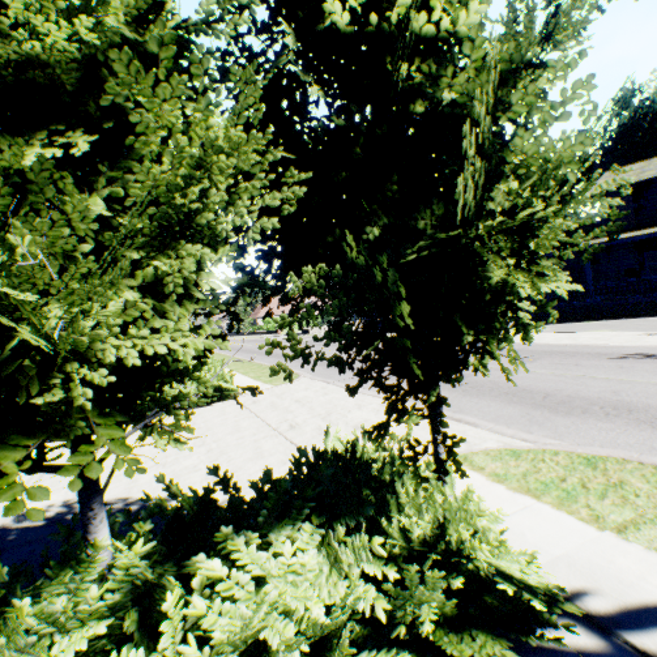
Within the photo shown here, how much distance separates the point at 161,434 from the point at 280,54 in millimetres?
2980

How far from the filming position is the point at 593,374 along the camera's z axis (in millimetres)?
11357

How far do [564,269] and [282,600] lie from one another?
33835 mm

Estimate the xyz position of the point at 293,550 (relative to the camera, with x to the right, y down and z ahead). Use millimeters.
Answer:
(-261, 1631, 3122)

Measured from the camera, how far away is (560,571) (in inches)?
153

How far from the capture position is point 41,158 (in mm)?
1521

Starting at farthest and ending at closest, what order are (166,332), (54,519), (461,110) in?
(54,519) → (461,110) → (166,332)

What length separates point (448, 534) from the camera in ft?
10.9

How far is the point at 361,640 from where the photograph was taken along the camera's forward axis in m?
3.18

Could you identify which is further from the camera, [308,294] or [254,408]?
[254,408]

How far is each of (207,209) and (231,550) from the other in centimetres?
234

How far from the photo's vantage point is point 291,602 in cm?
296

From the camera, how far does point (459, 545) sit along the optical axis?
3452mm

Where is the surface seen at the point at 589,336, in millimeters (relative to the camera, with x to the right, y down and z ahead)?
(11038, 314, 17709)

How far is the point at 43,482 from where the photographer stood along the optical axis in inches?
358

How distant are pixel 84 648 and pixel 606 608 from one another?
12.5ft

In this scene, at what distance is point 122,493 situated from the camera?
7782mm

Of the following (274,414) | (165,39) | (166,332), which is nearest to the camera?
(165,39)

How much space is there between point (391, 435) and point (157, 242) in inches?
80.7

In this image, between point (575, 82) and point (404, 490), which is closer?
point (575, 82)

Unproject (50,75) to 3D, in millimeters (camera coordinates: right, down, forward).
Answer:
(-1407, -1283, 2076)

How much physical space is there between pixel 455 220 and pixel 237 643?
10.4ft
